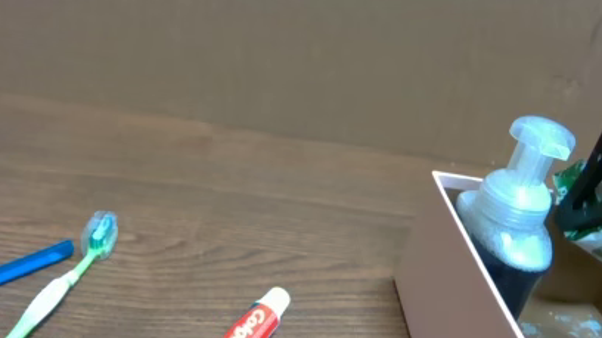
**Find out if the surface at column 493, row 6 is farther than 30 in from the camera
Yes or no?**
no

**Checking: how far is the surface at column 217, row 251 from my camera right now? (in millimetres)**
385 mm

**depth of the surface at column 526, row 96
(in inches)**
23.5 in

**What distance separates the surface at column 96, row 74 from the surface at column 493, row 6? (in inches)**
18.2 in

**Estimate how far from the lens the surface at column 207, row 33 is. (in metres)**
0.552 m

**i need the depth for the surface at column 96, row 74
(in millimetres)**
572 mm

